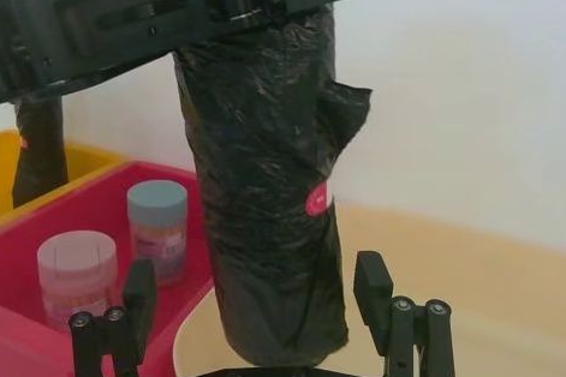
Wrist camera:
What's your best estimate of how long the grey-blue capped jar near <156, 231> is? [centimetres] 8.5 cm
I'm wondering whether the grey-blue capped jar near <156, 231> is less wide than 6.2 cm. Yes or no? Yes
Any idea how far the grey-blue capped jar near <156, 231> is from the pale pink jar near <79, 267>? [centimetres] 9.5 cm
